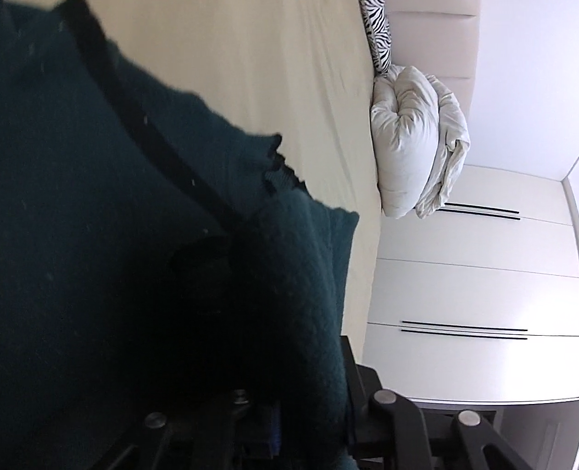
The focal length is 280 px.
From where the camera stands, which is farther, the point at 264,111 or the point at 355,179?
the point at 355,179

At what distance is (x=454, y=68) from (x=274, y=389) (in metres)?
1.596

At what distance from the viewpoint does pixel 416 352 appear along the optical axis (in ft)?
5.037

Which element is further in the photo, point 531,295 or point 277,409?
point 531,295

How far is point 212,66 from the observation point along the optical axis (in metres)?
0.143

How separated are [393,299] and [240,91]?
1757 mm

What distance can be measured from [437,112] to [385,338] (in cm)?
135.7

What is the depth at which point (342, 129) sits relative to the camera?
480mm

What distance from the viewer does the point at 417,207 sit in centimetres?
118.6

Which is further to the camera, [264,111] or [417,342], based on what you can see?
[417,342]

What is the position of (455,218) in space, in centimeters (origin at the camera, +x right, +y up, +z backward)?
(116.7, 14.6, -174.9)

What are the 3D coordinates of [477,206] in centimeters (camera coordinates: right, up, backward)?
(135.6, 25.0, -171.7)

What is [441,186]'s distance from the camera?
1.044 m

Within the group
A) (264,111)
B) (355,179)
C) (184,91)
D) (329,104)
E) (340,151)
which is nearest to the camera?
(184,91)

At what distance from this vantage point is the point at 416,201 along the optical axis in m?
1.114

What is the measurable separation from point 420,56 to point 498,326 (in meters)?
1.694

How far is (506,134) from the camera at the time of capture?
4.608 ft

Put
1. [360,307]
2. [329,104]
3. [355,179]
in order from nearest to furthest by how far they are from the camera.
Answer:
[329,104], [355,179], [360,307]

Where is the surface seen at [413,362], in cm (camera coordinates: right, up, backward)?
(77.9, -79.3, -151.9)

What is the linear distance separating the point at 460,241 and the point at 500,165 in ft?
2.434

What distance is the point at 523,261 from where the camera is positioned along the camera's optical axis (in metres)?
1.479

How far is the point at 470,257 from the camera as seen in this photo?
1627mm

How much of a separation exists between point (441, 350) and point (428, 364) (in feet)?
0.408
